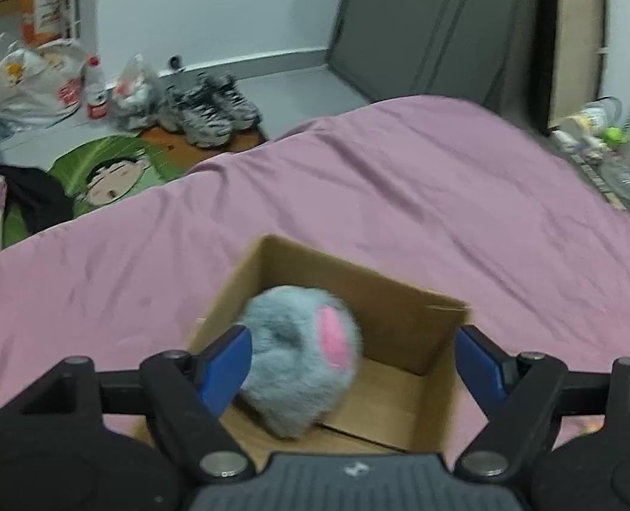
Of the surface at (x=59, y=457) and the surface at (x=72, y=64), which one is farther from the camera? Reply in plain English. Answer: The surface at (x=72, y=64) is farther.
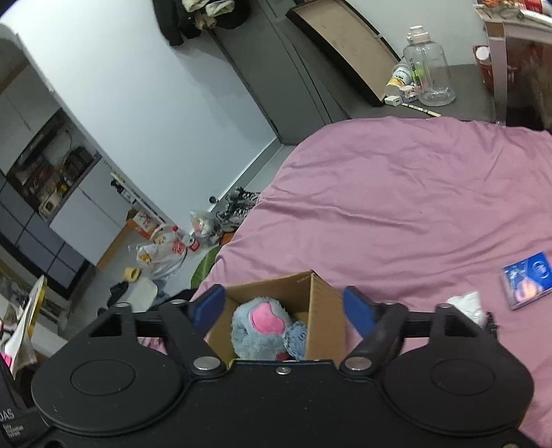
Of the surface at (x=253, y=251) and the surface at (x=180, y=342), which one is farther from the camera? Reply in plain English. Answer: The surface at (x=253, y=251) is farther.
